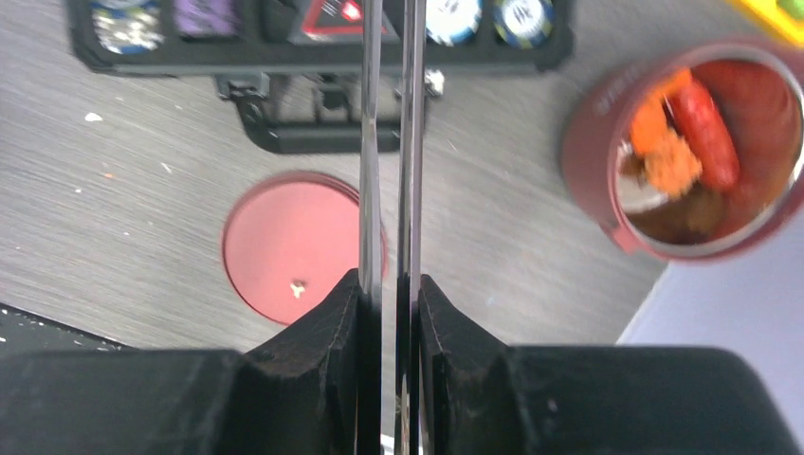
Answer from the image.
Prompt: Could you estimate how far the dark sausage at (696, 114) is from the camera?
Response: 30.8 cm

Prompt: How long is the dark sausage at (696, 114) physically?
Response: 8.8 cm

